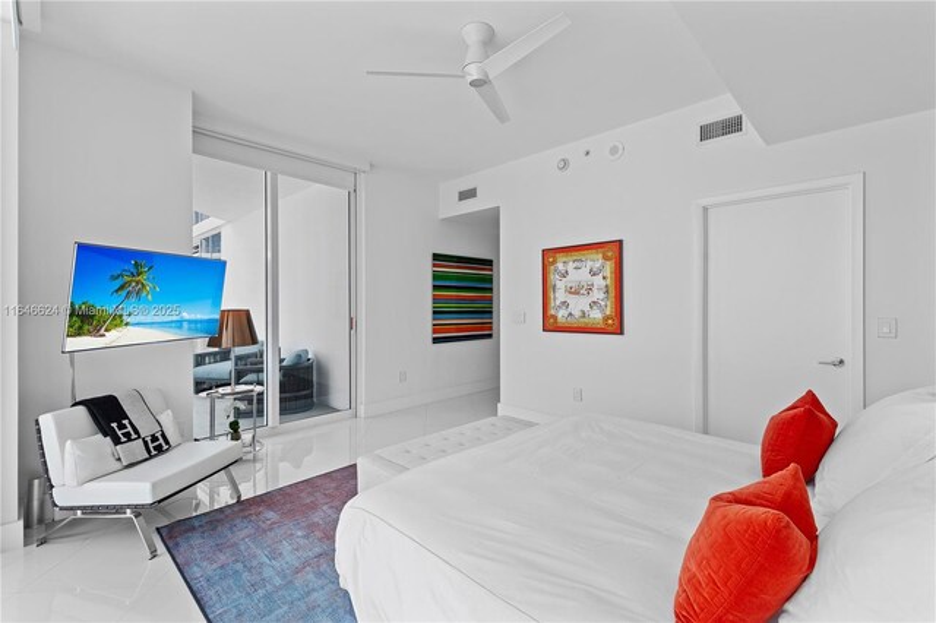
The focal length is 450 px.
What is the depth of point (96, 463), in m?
2.316
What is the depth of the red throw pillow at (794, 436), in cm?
168.6
